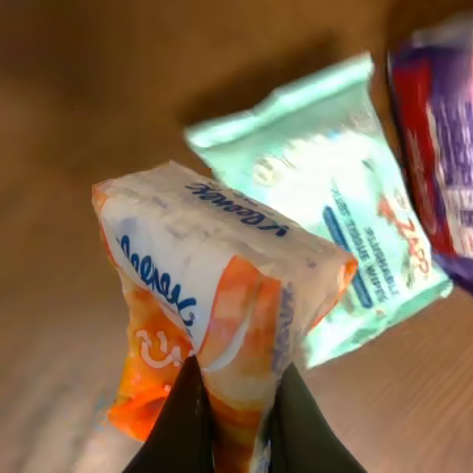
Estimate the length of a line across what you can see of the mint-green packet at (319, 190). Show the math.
True span: about 12.4 cm
Opposite edges: (275, 91), (382, 330)
Span in pixels = sqrt((382 - 275)^2 + (330 - 91)^2) = 262 px
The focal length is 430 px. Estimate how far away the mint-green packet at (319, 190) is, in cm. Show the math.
Depth = focal length * true span / span in pixels = 430 * 12.4 / 262 = 20.4 cm
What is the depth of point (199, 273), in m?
0.072
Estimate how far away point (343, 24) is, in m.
0.213
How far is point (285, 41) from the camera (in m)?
0.206
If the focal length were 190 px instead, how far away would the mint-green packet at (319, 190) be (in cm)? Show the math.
Depth = focal length * true span / span in pixels = 190 * 12.4 / 262 = 9.0 cm
